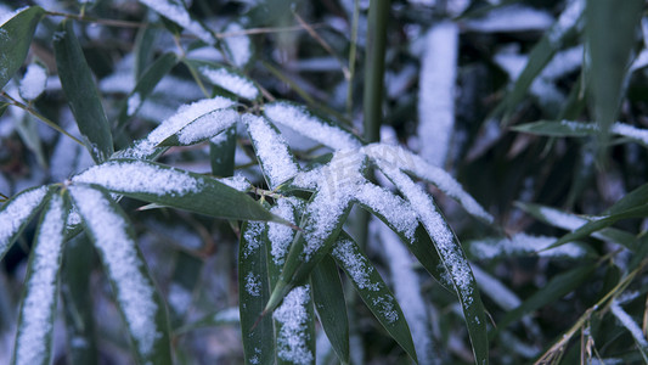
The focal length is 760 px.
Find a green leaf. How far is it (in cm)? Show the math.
Position in the image: (174, 189)
Endpoints: (74, 177), (283, 220)
Span in pixels = √((283 − 74)² + (220 − 177)²) = 213 px
True span ≈ 10.6 cm
Distance from the camera = focal length × true span ÷ span in pixels = 760 × 10.6 ÷ 213 = 37.8 cm
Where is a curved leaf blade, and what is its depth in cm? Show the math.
Position in the image: (82, 93)
Endpoints: (60, 24), (105, 159)
Span in pixels = √((105 − 60)² + (159 − 24)²) = 142 px
True span ≈ 9.3 cm
Distance from the camera = focal length × true span ÷ span in pixels = 760 × 9.3 ÷ 142 = 49.8 cm
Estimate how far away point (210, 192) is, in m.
0.378
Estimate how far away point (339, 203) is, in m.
0.392
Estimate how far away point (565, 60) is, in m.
0.675
